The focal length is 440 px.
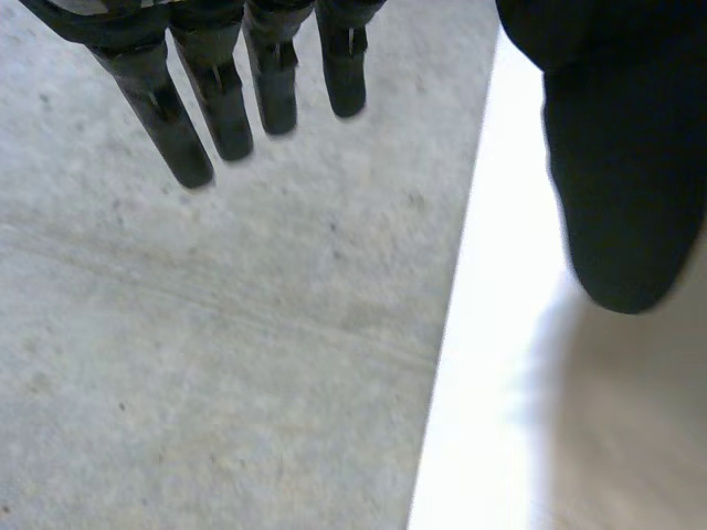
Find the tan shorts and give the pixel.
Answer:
[630, 419]

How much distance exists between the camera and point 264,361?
485 millimetres

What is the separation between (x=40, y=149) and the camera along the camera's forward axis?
0.53 meters

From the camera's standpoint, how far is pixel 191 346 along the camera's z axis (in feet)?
1.57

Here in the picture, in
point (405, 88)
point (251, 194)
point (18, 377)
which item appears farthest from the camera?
point (405, 88)

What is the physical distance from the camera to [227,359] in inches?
18.83

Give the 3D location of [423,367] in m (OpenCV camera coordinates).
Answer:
(0.082, 0.116, 0.512)

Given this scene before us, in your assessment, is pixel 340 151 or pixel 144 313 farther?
pixel 340 151

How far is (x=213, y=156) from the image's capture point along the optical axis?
565 millimetres

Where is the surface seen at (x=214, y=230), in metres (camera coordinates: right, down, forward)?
(-0.171, -0.047, 0.530)

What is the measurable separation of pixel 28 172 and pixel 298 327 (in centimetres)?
37.5

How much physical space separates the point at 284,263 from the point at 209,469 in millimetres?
239

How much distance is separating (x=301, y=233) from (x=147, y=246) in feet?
0.60

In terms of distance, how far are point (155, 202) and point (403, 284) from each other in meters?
0.32

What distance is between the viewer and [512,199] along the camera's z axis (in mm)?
439

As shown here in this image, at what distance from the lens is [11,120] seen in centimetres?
53.6

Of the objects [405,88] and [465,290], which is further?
[405,88]

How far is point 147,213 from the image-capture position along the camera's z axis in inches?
20.60
